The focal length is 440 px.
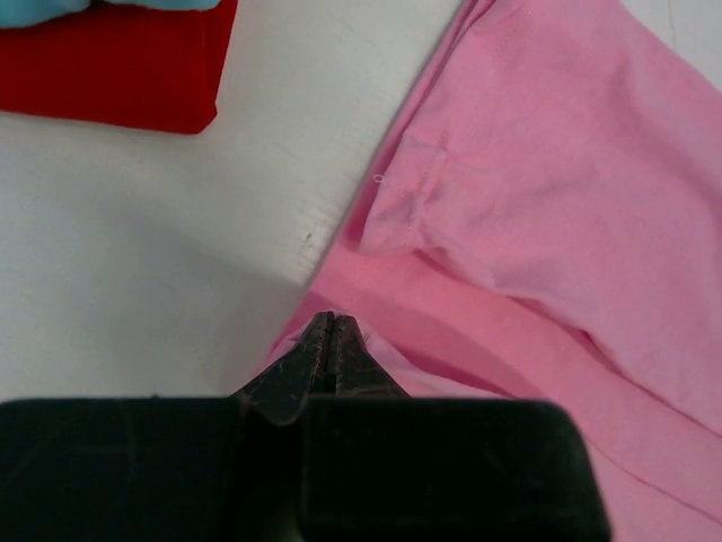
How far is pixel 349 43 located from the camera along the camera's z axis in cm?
18.0

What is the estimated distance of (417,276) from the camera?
7.59 inches

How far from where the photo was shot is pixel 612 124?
20.4 cm

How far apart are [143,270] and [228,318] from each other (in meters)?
0.04

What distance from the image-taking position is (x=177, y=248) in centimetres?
17.4

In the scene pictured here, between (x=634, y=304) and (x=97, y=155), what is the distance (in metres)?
0.25

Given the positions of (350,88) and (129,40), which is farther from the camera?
(350,88)

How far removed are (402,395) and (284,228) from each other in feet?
0.37

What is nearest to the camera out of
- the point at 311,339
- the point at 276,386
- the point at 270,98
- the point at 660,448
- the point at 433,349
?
the point at 276,386

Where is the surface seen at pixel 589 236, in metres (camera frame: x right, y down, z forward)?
(0.111, -0.018, 0.206)

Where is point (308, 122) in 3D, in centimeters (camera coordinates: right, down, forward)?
(-1.8, -6.2, 18.0)

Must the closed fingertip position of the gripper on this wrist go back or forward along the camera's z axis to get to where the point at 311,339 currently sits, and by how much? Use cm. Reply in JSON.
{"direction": "back", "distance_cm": 3.1}

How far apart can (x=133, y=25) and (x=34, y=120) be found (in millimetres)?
63

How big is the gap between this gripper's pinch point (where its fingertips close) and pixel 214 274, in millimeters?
60

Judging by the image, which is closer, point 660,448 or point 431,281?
point 431,281

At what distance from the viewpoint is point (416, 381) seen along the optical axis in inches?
7.49

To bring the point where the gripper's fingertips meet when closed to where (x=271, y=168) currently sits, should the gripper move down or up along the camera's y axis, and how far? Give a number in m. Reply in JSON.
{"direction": "up", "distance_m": 0.060}

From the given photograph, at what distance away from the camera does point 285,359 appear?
0.10 meters

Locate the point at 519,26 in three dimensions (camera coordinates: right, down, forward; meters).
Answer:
(0.073, -0.108, 0.191)

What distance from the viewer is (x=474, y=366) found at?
7.91 inches

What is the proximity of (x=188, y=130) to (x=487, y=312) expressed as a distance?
0.14 m

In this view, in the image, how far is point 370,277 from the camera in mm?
189

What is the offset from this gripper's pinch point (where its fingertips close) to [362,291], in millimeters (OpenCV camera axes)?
(10, -10, 40)

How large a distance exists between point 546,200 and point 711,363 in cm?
12.6

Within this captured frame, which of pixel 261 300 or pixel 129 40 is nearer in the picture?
pixel 129 40

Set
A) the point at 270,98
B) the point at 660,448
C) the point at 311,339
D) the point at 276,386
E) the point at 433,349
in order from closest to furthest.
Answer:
the point at 276,386 < the point at 311,339 < the point at 270,98 < the point at 433,349 < the point at 660,448

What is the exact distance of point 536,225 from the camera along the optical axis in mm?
201
